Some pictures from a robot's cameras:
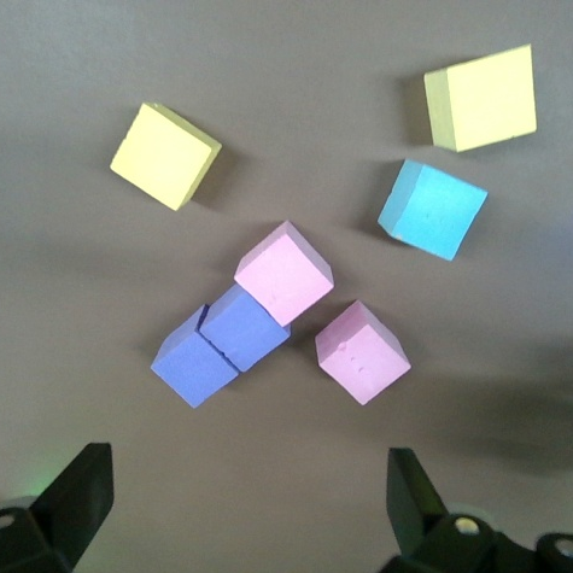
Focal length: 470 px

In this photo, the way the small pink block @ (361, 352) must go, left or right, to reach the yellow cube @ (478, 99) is right.
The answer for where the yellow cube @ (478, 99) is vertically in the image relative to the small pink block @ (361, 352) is up.
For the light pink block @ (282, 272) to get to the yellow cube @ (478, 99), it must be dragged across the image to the right.
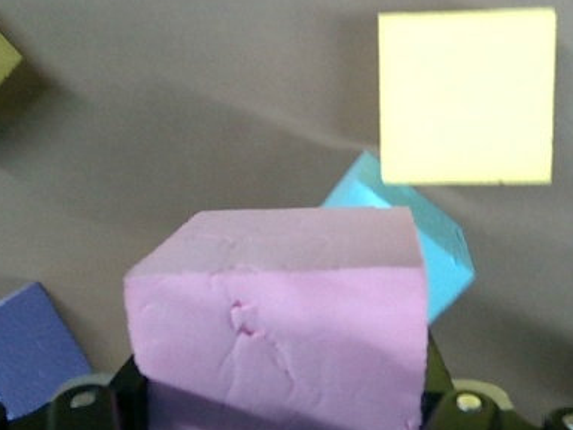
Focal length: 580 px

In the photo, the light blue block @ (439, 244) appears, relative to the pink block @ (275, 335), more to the right.
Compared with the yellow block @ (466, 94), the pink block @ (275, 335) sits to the left in the photo.
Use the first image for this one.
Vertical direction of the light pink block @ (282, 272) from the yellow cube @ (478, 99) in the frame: down
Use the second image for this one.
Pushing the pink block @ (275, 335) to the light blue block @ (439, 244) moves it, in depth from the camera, farther
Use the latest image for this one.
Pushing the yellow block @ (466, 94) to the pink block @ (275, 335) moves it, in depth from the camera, closer
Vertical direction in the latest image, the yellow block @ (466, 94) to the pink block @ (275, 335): down.
